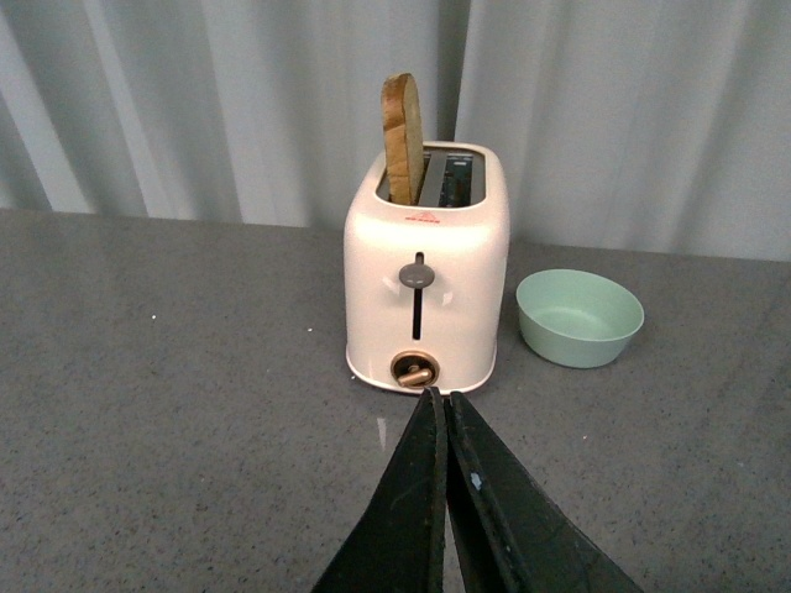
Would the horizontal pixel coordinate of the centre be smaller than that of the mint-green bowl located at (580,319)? yes
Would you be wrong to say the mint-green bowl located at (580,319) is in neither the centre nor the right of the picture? yes
